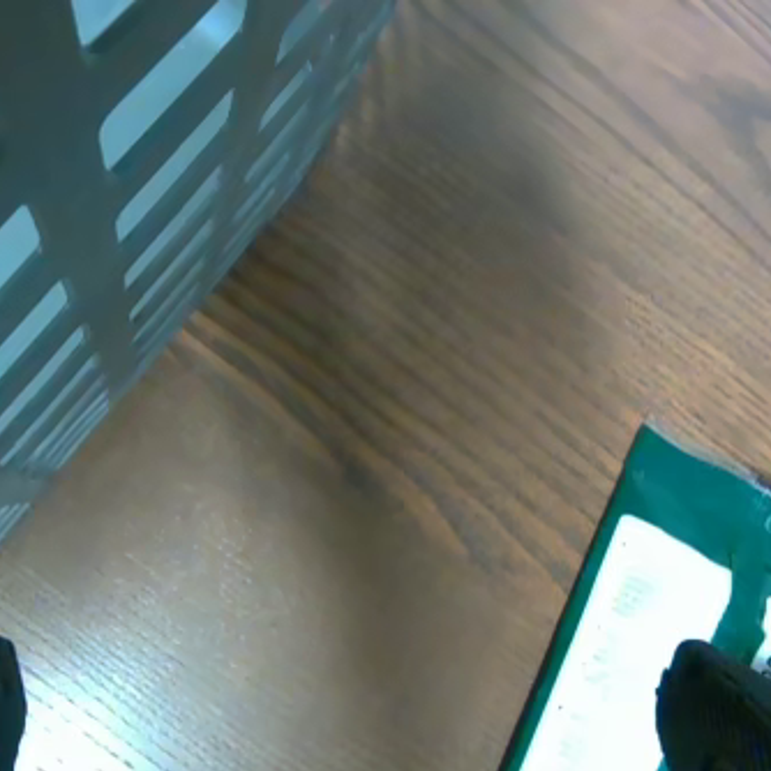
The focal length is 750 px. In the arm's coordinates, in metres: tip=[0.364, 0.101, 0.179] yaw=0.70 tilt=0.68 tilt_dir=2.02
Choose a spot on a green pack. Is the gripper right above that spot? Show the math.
Green pack: at (712, 566)
Spot straight below the gripper: (231, 607)
Error right in the picture ≈ 0.191 m
Error up in the picture ≈ 0.016 m
Picture right, in the arm's axes = (cos(yaw), sin(yaw)) = (cos(0.70), sin(0.70)) = (0.765, 0.644)
Picture up, in the arm's axes = (-sin(yaw), cos(yaw)) = (-0.644, 0.765)
Move = error right · picture right + error up · picture up = 0.191 · (0.765, 0.644) + 0.016 · (-0.644, 0.765) = (0.136, 0.135) m
Goal = tip + move = (0.364, 0.101) + (0.136, 0.135) = (0.500, 0.236) m
Distance to move = √(0.136² + 0.135²) = 0.192 m
Lined up (within 0.02 m)? 0.192 ≥ 0.02, so no
